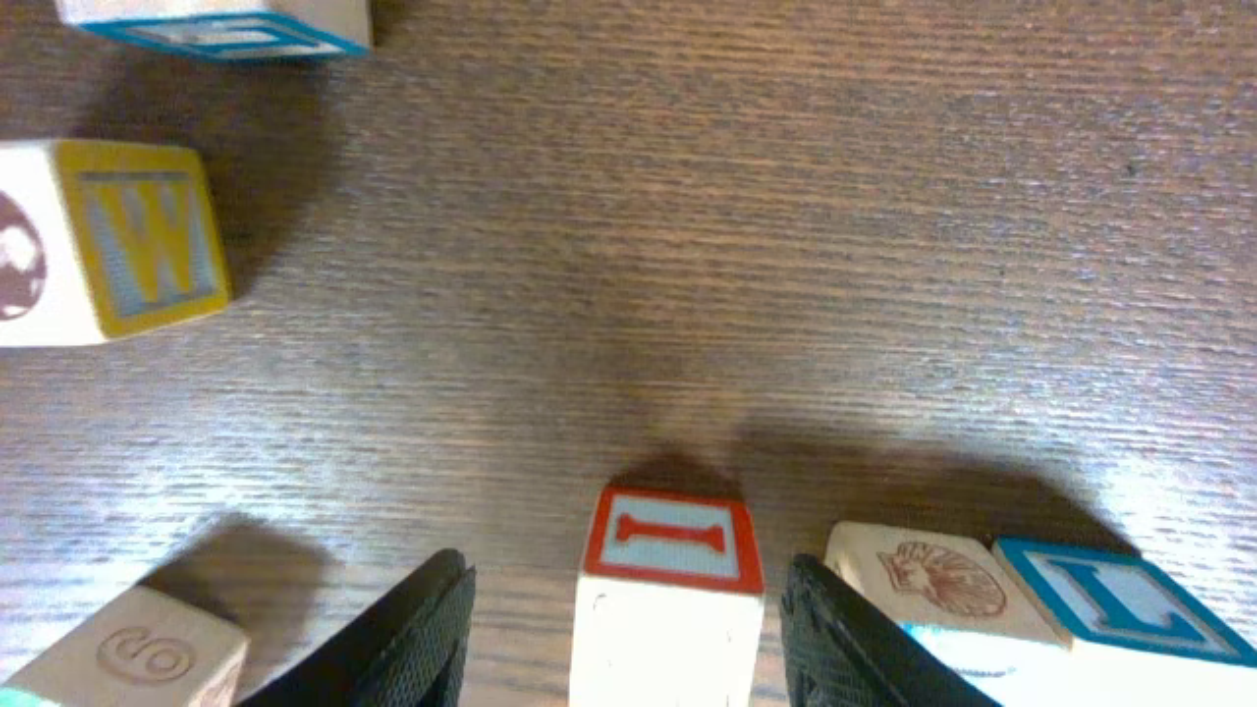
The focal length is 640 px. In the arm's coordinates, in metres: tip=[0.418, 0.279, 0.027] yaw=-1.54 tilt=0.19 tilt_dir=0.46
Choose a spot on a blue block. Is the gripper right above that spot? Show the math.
Blue block: at (1114, 599)
Where the gripper would land: (625, 561)
Gap right in the image ≈ 0.081 m
Gap up in the image ≈ -0.009 m
Image right, in the arm's axes = (cos(yaw), sin(yaw)) = (cos(-1.54), sin(-1.54)) = (0.031, -1.000)
Image up, in the arm's axes = (-sin(yaw), cos(yaw)) = (1.000, 0.031)
Move = gap right × image right + gap up × image up = 0.081 × (0.031, -1.000) + (-0.009) × (1.000, 0.031) = (-0.006, -0.081) m
New position = tip + move = (0.418, 0.279) + (-0.006, -0.081) = (0.412, 0.198) m
Distance to move = √((-0.006)² + (-0.081)²) = 0.081 m
Lined up (within 0.02 m)? 0.081 ≥ 0.02, so no
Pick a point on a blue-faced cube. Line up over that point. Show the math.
Blue-faced cube: at (224, 30)
Where the gripper would land: (625, 561)
Gap right in the image ≈ -0.057 m
Gap up in the image ≈ 0.078 m
Image right, in the arm's axes = (cos(yaw), sin(yaw)) = (cos(-1.54), sin(-1.54)) = (0.031, -1.000)
Image up, in the arm's axes = (-sin(yaw), cos(yaw)) = (1.000, 0.031)
Move = gap right × image right + gap up × image up = -0.057 × (0.031, -1.000) + 0.078 × (1.000, 0.031) = (0.076, 0.059) m
New position = tip + move = (0.418, 0.279) + (0.076, 0.059) = (0.494, 0.338) m
Distance to move = √(0.076² + 0.059²) = 0.096 m
Lined up already (within 0.02 m)? 0.096 ≥ 0.02, so no
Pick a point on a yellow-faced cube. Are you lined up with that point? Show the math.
Yellow-faced cube: at (110, 246)
Where the gripper would land: (625, 561)
Gap right in the image ≈ -0.081 m
Gap up in the image ≈ 0.049 m
Image right, in the arm's axes = (cos(yaw), sin(yaw)) = (cos(-1.54), sin(-1.54)) = (0.031, -1.000)
Image up, in the arm's axes = (-sin(yaw), cos(yaw)) = (1.000, 0.031)
Move = gap right × image right + gap up × image up = -0.081 × (0.031, -1.000) + 0.049 × (1.000, 0.031) = (0.046, 0.083) m
New position = tip + move = (0.418, 0.279) + (0.046, 0.083) = (0.464, 0.362) m
Distance to move = √(0.046² + 0.083²) = 0.095 m
Lined up (within 0.02 m)? 0.095 ≥ 0.02, so no
